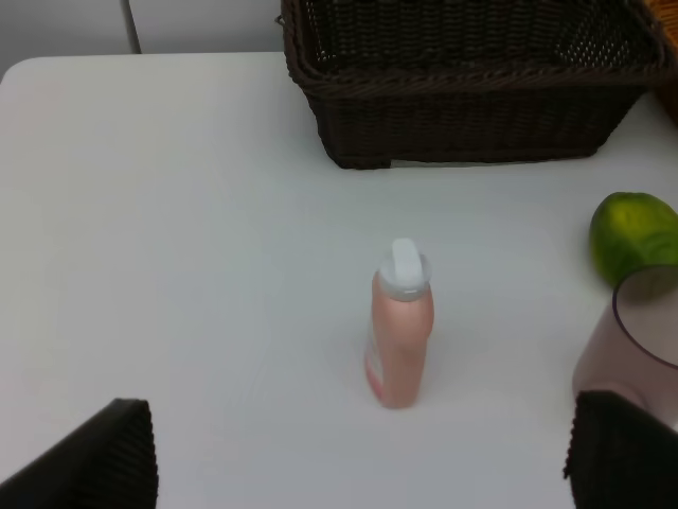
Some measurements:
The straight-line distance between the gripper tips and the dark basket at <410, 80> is 36 cm.
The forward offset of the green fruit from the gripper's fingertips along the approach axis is 31 cm.
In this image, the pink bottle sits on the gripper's right.
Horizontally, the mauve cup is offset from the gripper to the right.
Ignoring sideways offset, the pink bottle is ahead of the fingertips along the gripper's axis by 20 cm.
